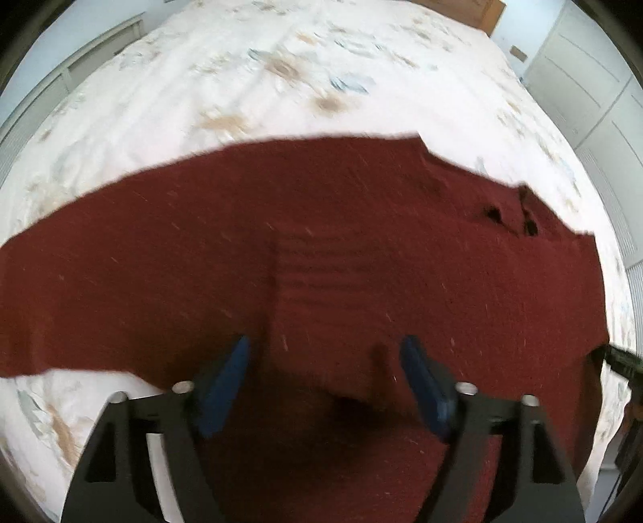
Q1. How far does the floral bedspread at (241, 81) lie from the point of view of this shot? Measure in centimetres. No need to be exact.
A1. 24

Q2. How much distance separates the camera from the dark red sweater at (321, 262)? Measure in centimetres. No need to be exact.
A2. 16

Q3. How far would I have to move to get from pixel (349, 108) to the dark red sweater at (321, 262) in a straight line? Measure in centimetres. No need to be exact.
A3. 20

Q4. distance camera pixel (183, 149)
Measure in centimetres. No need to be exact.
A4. 19

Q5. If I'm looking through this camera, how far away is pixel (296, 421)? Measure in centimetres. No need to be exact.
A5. 13

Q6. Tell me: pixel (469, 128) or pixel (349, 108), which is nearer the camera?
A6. pixel (349, 108)

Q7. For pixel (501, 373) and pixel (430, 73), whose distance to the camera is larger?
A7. pixel (430, 73)

